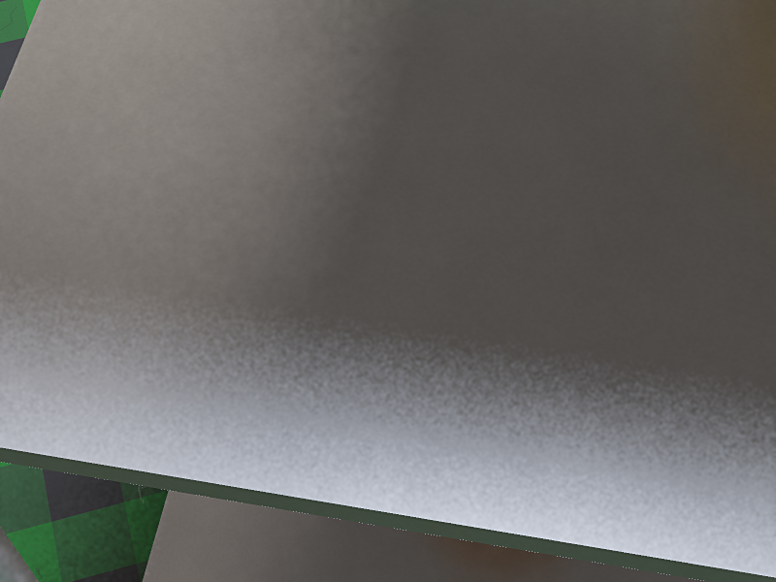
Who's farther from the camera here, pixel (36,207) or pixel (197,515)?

pixel (197,515)

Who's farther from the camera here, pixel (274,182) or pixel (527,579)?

pixel (527,579)

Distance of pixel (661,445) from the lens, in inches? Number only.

8.4

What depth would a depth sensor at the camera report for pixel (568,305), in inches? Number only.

8.9

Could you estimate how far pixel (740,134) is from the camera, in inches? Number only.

9.5

